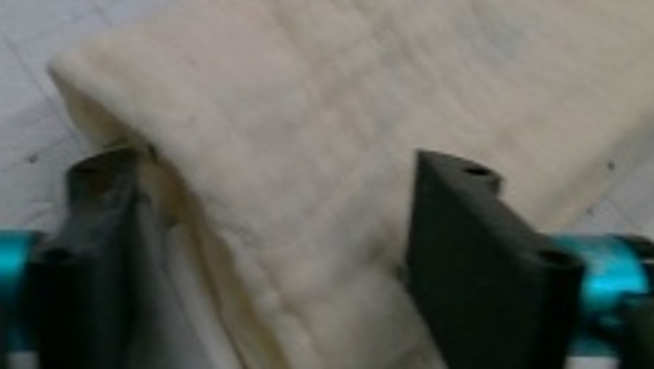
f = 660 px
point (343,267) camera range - 84 mm
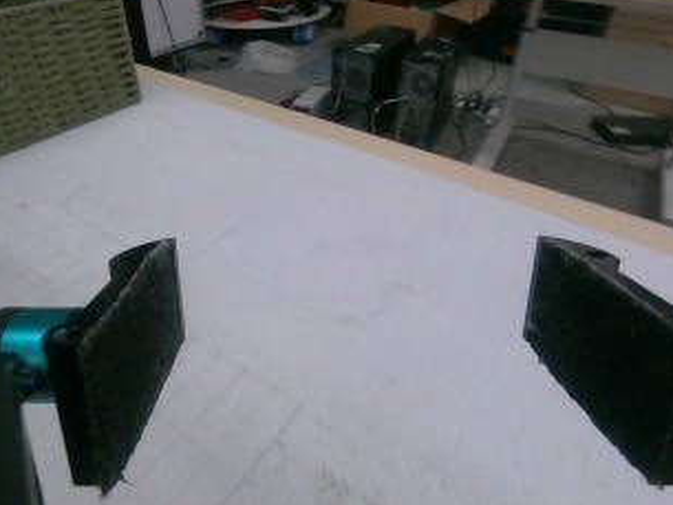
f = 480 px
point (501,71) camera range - 2608 mm
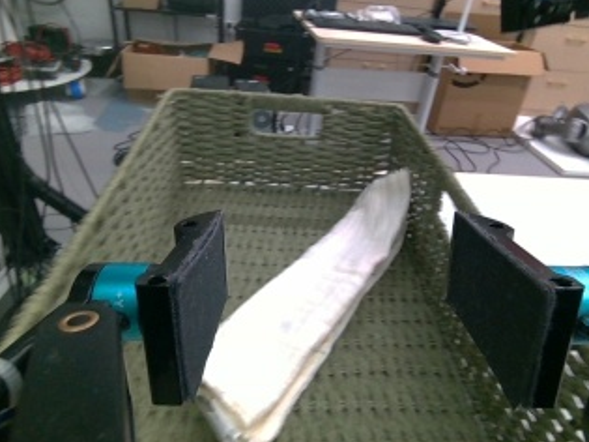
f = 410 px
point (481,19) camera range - 2372 mm
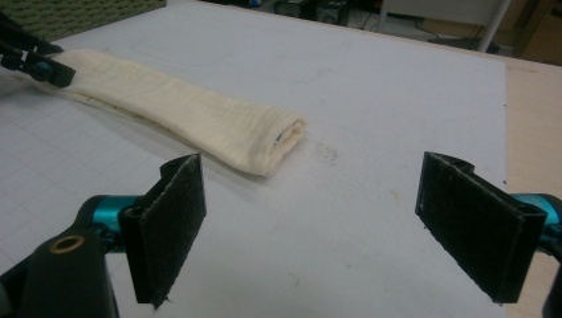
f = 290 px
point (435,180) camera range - 91 mm
